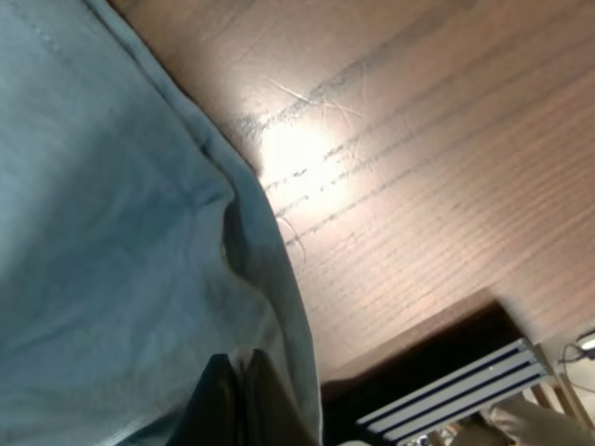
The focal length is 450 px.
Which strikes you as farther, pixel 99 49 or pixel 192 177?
pixel 192 177

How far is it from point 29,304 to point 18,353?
0.092ft

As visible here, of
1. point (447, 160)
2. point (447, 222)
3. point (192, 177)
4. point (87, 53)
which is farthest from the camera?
point (447, 222)

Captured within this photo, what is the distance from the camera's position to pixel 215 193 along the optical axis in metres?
0.15

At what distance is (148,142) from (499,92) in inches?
4.69

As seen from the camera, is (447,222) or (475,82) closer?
(475,82)

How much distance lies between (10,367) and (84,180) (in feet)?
0.32

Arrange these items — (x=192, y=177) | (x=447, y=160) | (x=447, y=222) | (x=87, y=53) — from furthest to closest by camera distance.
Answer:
(x=447, y=222) > (x=447, y=160) > (x=192, y=177) > (x=87, y=53)

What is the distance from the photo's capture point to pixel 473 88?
15.9 cm

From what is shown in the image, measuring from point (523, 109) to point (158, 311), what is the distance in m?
0.15

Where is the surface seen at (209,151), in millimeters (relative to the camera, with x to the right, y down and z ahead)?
(-29, -24, 146)

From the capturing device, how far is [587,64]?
0.17 m

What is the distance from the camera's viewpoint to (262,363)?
3.35 inches

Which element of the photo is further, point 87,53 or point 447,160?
point 447,160

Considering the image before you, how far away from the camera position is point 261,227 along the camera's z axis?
16.2 cm

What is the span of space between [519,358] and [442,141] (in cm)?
14.7

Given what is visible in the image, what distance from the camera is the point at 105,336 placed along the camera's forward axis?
0.18 meters

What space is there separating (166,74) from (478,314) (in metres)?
0.20

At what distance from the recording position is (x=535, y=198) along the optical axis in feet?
0.67

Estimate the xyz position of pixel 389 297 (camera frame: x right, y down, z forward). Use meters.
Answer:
(0.043, 0.036, 0.226)

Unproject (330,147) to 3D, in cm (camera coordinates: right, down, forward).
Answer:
(1.1, -2.6, 16.0)

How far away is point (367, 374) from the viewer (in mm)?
271

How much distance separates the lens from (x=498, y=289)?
24.2 centimetres
